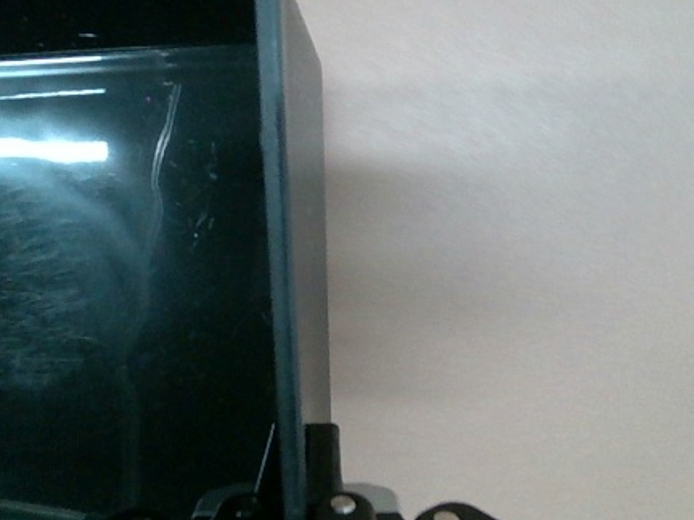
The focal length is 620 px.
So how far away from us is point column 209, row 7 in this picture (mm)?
159 mm
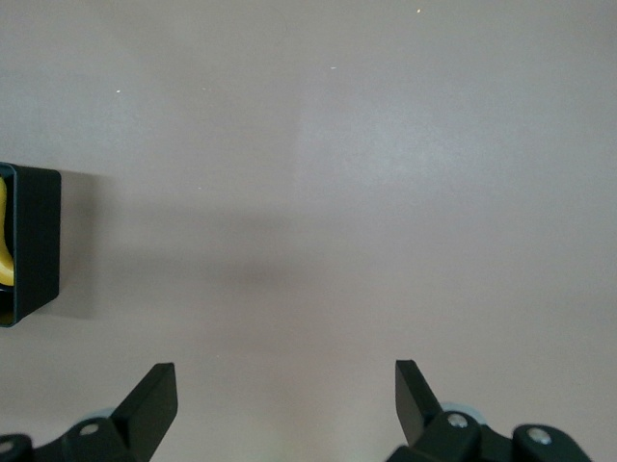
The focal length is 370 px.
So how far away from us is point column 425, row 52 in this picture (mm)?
555 mm
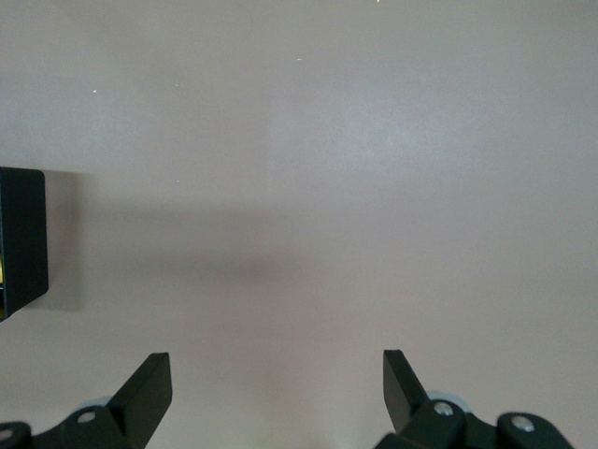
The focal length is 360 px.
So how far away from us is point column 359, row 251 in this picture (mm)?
617 mm
